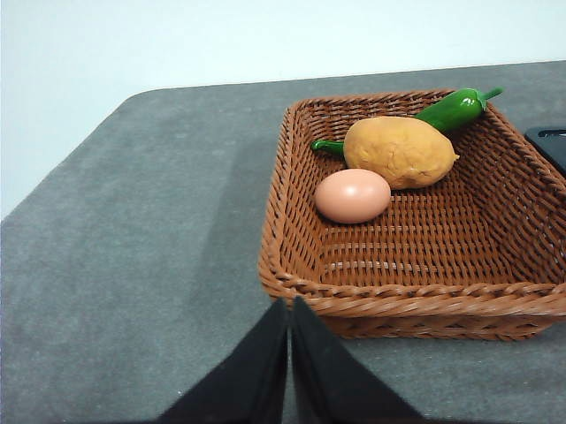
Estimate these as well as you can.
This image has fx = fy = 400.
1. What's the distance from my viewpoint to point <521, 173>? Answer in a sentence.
Point <521, 173> sits about 29.6 centimetres away.
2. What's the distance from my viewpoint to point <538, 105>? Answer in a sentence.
Point <538, 105> sits about 52.5 centimetres away.
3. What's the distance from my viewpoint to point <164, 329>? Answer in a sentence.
Point <164, 329> sits about 26.4 centimetres away.
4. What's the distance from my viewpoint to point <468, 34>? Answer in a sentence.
Point <468, 34> sits about 65.1 centimetres away.
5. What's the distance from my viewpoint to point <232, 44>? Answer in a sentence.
Point <232, 44> sits about 66.1 centimetres away.
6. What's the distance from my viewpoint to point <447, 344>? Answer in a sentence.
Point <447, 344> sits about 24.1 centimetres away.
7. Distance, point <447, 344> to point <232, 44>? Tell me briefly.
~58.1 centimetres
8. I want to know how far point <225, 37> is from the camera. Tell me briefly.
Roughly 65.5 centimetres from the viewpoint.
